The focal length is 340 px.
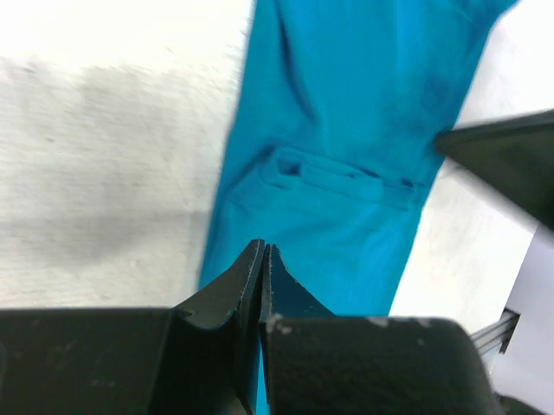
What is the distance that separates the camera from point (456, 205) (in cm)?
37.0

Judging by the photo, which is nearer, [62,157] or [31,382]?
[31,382]

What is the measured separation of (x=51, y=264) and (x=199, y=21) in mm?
132

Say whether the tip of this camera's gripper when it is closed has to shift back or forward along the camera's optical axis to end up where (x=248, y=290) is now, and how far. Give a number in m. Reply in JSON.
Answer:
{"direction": "back", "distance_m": 0.061}

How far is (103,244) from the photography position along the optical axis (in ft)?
0.536

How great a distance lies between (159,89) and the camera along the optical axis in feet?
0.515

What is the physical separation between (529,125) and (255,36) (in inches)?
5.77

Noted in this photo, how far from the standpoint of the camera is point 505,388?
26.67 inches

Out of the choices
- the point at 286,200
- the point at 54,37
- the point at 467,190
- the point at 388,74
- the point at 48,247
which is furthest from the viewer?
the point at 467,190

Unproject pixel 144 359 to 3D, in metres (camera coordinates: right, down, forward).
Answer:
(-0.012, 0.013, 0.030)

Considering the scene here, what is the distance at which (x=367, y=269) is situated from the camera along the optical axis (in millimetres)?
291

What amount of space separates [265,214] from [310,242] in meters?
0.044

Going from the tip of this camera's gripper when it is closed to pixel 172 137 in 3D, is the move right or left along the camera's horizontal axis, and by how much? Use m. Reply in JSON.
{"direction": "left", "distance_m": 0.045}

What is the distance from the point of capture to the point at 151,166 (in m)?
0.166

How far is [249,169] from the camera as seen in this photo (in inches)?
7.66

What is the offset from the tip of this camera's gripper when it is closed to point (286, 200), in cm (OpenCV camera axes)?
(1.2, -2.3, 5.8)

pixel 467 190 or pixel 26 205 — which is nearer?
pixel 26 205

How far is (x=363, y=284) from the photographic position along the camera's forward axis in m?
0.295

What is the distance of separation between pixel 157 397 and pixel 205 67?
16.4 centimetres

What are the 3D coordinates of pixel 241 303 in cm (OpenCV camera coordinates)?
(-0.8, 2.2, 8.1)

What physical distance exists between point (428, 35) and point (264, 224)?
184 millimetres

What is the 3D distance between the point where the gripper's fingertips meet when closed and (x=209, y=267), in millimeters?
61

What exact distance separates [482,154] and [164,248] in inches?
7.08

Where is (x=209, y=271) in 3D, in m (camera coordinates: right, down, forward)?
(-0.038, 0.037, 0.200)

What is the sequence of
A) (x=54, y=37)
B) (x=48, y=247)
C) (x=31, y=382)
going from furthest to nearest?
(x=48, y=247) → (x=54, y=37) → (x=31, y=382)

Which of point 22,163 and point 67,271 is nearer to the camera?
point 22,163

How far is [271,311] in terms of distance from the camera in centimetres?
7.4
